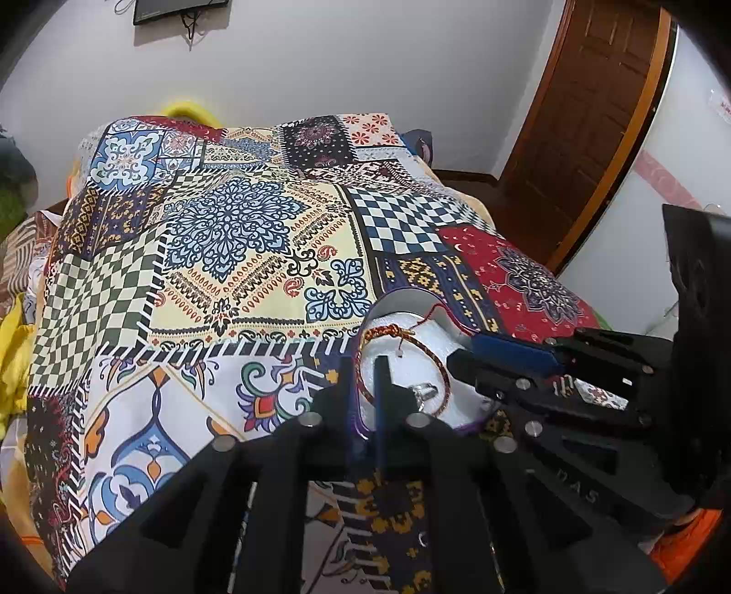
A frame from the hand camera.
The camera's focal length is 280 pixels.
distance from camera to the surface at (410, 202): 0.321 meters
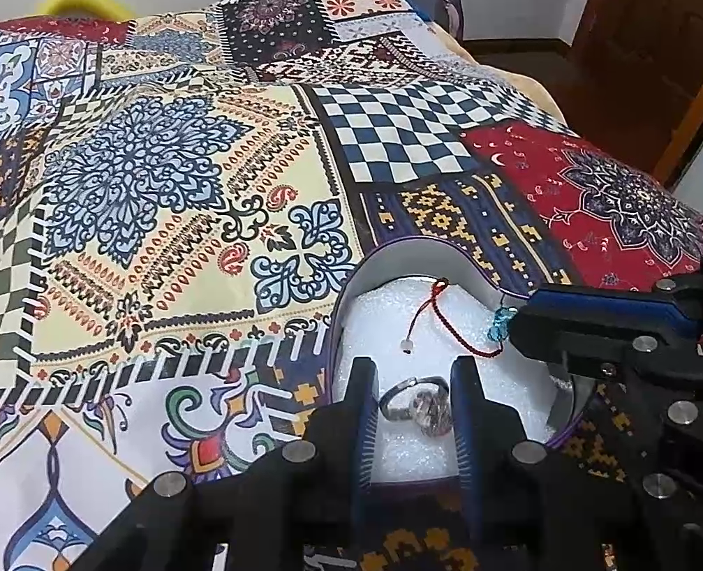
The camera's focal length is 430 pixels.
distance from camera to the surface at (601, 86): 1.595 meters
